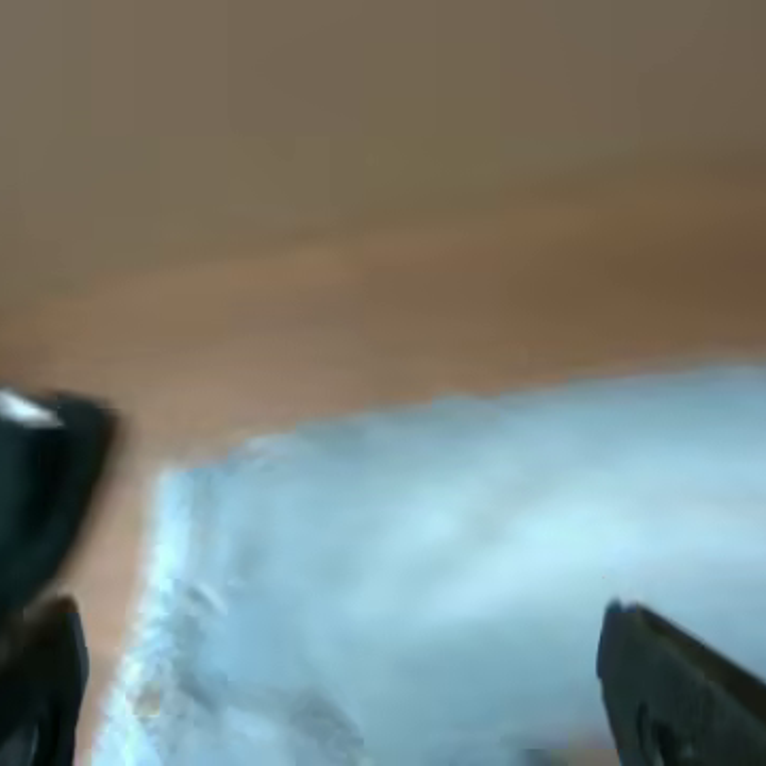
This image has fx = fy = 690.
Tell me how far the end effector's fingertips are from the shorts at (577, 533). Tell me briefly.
About 342 millimetres from the shorts at (577, 533).
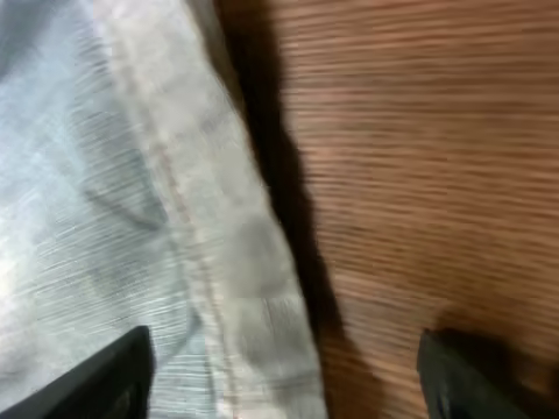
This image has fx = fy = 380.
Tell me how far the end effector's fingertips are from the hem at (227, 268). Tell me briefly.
About 35 millimetres from the hem at (227, 268).
